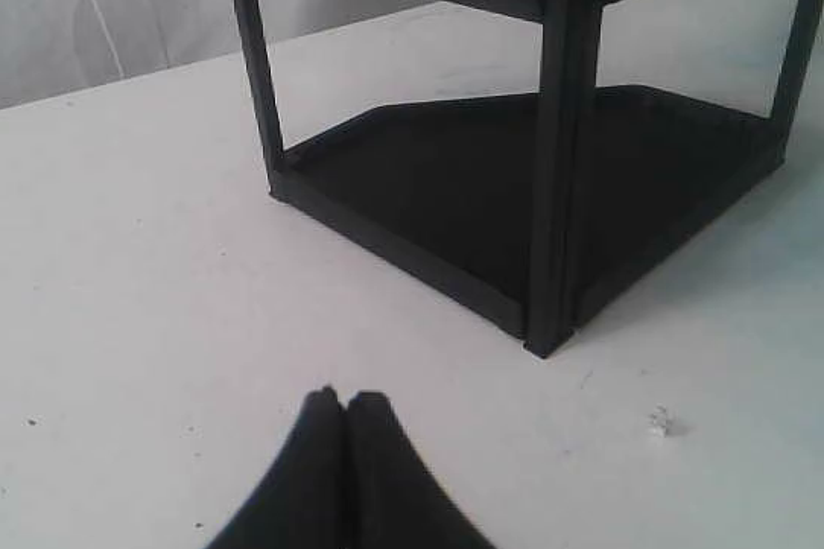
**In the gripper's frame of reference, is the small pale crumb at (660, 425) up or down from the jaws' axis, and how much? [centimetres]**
Down: 10 cm

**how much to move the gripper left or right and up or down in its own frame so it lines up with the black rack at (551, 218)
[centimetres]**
Right: 8 cm, then down: 2 cm

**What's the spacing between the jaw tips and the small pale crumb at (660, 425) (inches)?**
Approx. 9 in

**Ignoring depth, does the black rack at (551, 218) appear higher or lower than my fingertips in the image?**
Higher

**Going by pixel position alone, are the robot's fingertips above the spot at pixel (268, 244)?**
No

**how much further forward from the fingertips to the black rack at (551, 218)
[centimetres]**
Approx. 18 cm

